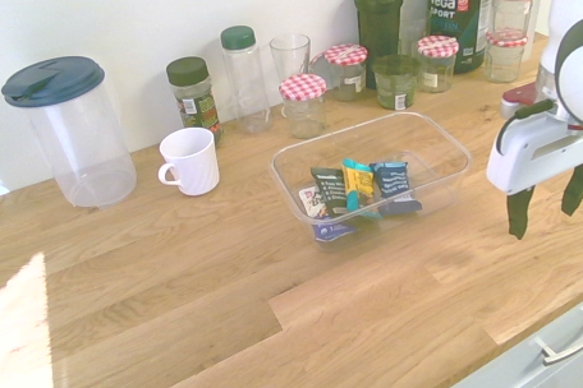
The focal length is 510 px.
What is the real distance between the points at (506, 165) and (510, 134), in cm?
3.3
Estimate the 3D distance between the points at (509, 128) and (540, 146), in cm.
4.7
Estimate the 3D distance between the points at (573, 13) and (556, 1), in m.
0.025
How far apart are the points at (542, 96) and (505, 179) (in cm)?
9.4
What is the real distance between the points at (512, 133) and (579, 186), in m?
0.176
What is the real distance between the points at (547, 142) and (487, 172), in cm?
6.9
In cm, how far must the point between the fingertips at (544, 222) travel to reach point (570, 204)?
4.3
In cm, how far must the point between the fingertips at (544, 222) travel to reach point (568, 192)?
5.0
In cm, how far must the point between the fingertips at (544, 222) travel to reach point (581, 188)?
6.2
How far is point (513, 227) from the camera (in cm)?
62.7
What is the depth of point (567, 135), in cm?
54.3
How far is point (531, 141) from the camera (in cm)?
51.3
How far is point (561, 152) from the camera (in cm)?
55.0
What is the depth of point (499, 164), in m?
0.534
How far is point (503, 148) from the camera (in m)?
0.525
